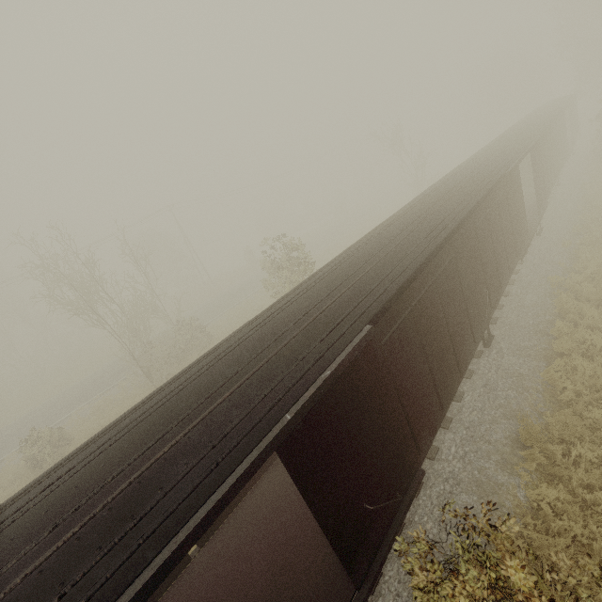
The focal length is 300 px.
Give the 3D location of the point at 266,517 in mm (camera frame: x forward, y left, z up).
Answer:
(6582, 751, -4741)

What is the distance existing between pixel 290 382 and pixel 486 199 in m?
9.35

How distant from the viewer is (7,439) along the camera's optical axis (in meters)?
21.1

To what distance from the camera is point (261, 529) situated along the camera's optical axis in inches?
252

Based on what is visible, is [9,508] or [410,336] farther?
[410,336]

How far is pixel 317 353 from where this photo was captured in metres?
4.73

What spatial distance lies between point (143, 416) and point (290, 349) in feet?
8.48

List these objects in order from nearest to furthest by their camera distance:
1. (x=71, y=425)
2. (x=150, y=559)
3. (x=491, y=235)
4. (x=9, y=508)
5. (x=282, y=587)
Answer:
(x=150, y=559) → (x=9, y=508) → (x=282, y=587) → (x=491, y=235) → (x=71, y=425)

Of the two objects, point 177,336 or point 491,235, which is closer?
point 491,235

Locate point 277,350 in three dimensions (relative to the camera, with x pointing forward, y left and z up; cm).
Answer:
(503, 40, -82)

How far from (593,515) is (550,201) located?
2071 centimetres

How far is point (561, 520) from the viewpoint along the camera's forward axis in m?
6.13

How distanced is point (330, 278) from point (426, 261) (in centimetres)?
216

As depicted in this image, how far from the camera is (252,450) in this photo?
3.50 meters

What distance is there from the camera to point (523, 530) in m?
5.68

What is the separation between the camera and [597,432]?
686cm

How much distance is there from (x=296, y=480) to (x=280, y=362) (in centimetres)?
162

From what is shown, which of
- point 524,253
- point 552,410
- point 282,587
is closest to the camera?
point 282,587

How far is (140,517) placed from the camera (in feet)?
10.2

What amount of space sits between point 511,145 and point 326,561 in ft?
61.9

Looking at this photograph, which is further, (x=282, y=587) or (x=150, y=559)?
(x=282, y=587)

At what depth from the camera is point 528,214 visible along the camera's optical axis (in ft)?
52.9

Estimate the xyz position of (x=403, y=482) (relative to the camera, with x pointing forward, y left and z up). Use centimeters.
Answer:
(580, -197, -349)
